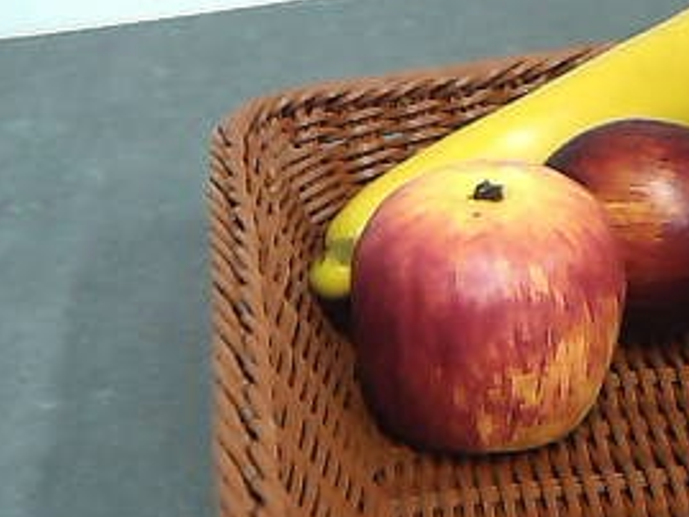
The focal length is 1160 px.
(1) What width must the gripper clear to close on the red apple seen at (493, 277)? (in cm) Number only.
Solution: 6.6
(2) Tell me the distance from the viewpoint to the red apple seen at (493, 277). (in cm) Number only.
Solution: 27.0
